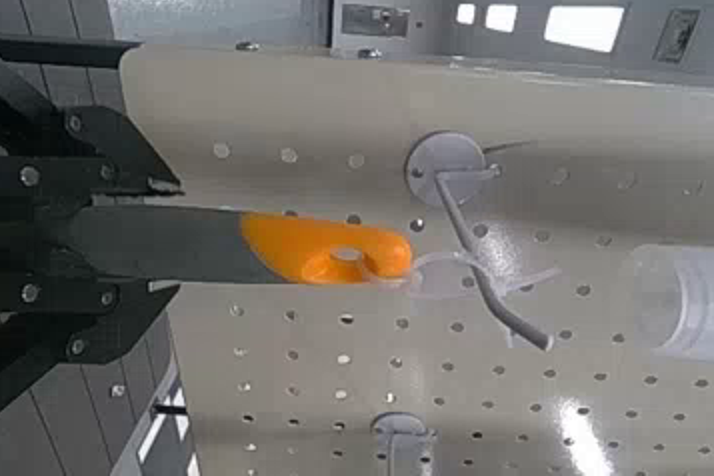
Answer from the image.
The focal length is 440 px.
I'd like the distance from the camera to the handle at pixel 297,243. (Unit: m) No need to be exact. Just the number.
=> 0.10
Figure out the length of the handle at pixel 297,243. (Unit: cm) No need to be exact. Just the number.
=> 4
